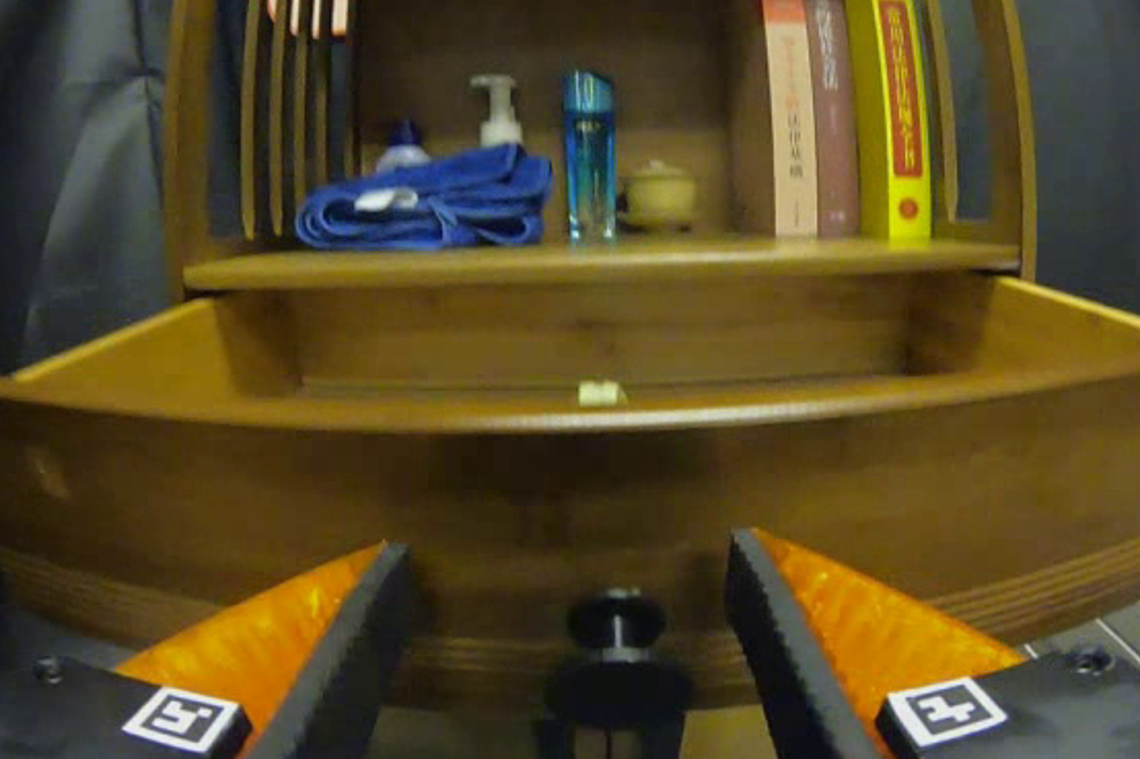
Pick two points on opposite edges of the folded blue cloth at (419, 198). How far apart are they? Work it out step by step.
Actual size ≈ 18.9 cm
Edges: (304, 204), (546, 192)
Apparent size = √((546 - 304)² + (204 - 192)²) = 242 px
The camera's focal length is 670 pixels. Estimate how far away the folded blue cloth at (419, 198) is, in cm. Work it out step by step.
Distance from the camera = focal length × actual size / apparent size = 670 × 18.9 / 242 = 52.3 cm
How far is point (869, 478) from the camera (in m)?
0.154
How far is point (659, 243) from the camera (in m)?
0.502
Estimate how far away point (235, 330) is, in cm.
40.7
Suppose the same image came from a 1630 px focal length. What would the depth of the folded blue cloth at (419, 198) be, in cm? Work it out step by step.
Distance from the camera = focal length × actual size / apparent size = 1630 × 18.9 / 242 = 127.3 cm
